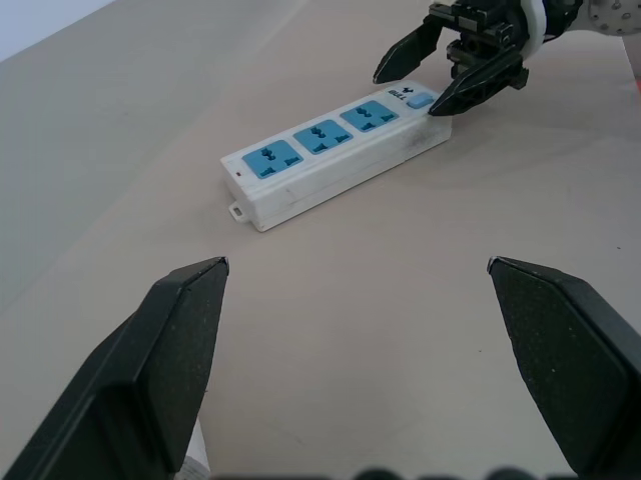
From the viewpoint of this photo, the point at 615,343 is 6.2 cm away.
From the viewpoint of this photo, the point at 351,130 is 28.5 cm away.
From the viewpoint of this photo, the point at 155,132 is 38.2 cm away.
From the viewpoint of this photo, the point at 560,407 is 7.3 cm away.
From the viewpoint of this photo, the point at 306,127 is 29.7 cm away.
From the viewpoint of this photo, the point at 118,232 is 29.0 cm away.
